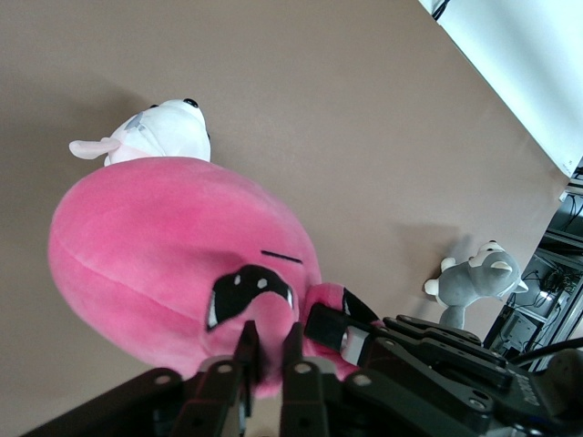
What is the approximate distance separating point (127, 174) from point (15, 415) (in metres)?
0.528

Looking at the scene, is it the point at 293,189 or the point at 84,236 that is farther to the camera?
the point at 293,189

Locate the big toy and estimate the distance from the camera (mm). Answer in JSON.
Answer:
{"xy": [156, 134], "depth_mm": 343}

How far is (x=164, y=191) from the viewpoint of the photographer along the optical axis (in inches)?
8.05

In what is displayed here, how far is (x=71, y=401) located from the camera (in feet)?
1.774

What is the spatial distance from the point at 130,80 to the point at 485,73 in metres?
0.708

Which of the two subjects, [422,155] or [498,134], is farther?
[498,134]

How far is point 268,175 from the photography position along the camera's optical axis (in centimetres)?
58.6

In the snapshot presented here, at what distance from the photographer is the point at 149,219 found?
0.195m

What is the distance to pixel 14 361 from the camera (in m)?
0.488

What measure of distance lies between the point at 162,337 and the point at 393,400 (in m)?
0.126

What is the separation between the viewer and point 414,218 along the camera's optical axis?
0.787m

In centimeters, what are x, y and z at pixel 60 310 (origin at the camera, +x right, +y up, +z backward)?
(-33.2, -12.6, -49.7)

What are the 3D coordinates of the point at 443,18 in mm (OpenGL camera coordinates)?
(281, 385, -660)

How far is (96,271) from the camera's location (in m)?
0.183

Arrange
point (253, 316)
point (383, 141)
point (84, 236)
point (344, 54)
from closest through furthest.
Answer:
point (253, 316) < point (84, 236) < point (344, 54) < point (383, 141)

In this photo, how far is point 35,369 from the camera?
19.82 inches

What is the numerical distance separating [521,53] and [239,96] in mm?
659
